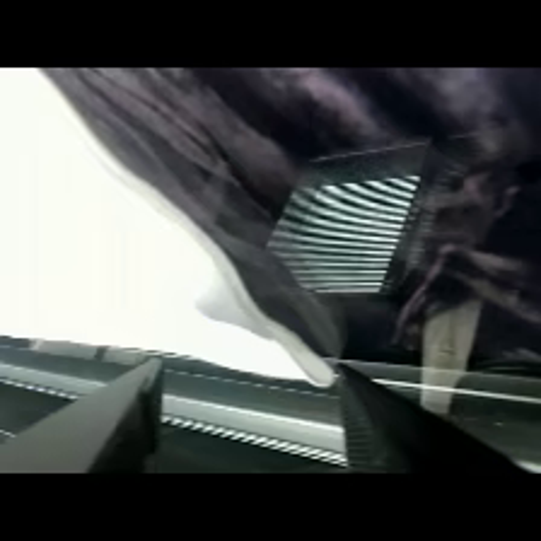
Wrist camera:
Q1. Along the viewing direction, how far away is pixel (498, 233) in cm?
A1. 11.7 cm

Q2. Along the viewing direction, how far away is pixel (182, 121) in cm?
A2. 12.2 cm

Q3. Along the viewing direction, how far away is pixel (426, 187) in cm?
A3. 11.5 cm

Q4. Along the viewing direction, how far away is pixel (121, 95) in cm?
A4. 12.2 cm

